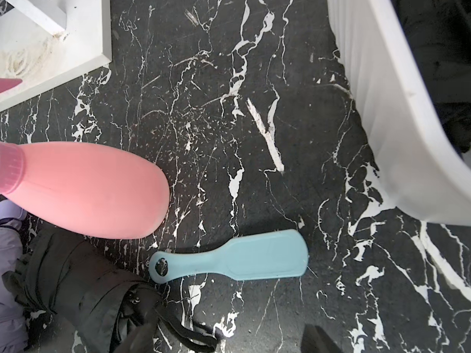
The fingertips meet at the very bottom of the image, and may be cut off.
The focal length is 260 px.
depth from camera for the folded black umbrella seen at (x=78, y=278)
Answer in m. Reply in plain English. Depth: 0.243 metres.
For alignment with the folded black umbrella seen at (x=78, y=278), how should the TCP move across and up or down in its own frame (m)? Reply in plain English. The gripper should go 0.142 metres left and 0.088 metres down.
